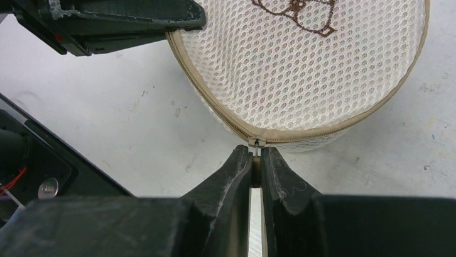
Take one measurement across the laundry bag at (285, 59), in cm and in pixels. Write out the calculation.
True span ~ 13.3 cm
Edge pixels: (178, 59), (416, 59)
Span in pixels = 416 - 178 = 238 px
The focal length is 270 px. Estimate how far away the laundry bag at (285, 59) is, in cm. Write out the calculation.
Depth = focal length * true span / span in pixels = 270 * 13.3 / 238 = 15.1 cm
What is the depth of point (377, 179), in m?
0.260
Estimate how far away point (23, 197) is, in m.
0.344
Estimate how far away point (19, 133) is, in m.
0.368
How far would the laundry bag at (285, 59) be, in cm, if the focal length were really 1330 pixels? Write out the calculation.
Depth = focal length * true span / span in pixels = 1330 * 13.3 / 238 = 74.3 cm
